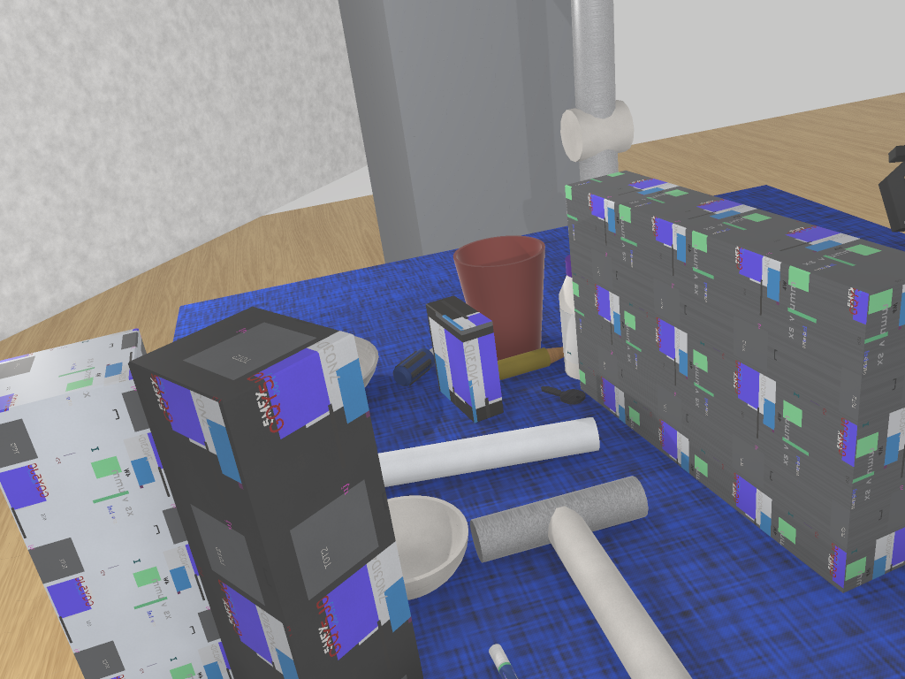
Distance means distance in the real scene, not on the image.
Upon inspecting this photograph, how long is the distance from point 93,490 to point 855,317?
36.3cm

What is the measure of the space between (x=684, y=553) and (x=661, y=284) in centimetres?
16.9

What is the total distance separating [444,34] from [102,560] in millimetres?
1407

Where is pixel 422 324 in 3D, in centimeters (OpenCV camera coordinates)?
(-3.2, -1.5, 86.0)

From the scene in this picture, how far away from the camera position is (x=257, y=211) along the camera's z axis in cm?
490.2

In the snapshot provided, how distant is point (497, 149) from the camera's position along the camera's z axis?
170.7 cm

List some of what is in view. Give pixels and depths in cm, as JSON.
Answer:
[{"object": "cup", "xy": [505, 288], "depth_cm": 71.1}, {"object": "hammer", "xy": [589, 564], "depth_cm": 45.6}]

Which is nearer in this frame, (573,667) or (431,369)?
(573,667)

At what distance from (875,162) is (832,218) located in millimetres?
3759

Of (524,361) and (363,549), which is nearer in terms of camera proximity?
(363,549)

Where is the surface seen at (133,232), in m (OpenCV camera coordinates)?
(-1.622, -0.545, 4.113)

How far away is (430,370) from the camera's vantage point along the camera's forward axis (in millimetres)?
759

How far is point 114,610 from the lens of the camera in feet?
1.305

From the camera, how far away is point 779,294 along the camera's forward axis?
1.397ft

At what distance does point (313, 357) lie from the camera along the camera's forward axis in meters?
0.331

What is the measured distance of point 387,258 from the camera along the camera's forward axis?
8.097 feet

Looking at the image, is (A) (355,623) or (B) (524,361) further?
(B) (524,361)

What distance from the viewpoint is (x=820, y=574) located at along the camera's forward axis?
457 mm
